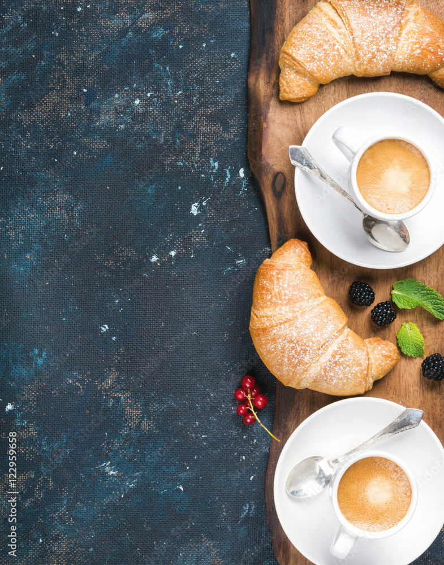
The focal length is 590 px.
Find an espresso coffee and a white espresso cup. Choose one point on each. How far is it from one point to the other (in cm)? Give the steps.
Espresso coffee: pixel (393, 176), depth ~ 43.7 cm
White espresso cup: pixel (359, 533), depth ~ 41.8 cm
Gap across the image ~ 25.7 cm
Depth gap = 43.7 - 41.8 = 1.9 cm
Total distance = sqrt(gap across the image**2 + depth gap**2) = sqrt(25.7**2 + 1.9**2) = 25.8 cm
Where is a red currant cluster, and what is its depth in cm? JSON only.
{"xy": [250, 401], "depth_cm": 51.9}
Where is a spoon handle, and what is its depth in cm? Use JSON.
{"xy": [388, 430], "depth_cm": 44.5}
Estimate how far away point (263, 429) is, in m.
0.530
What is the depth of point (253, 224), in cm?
52.9
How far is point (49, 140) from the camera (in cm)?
53.6
